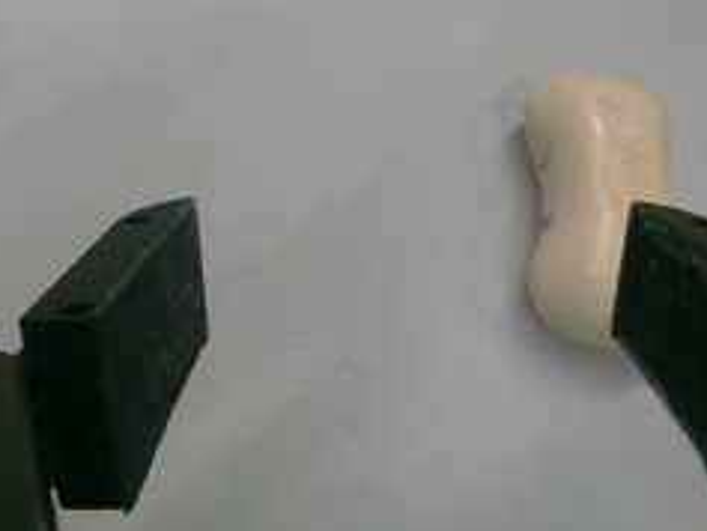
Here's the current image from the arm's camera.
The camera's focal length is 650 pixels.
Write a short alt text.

A cream bar of soap lies on a pale surface between two black gripper fingers.

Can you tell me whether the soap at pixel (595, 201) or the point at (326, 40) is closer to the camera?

The soap at pixel (595, 201).

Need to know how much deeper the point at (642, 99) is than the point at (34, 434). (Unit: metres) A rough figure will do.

0.13m.

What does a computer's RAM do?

Holds data temporarily while in use

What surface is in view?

A plain, light grey surface

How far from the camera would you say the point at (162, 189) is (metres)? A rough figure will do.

0.19m.

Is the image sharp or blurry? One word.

Blurry

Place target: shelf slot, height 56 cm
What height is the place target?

56 cm

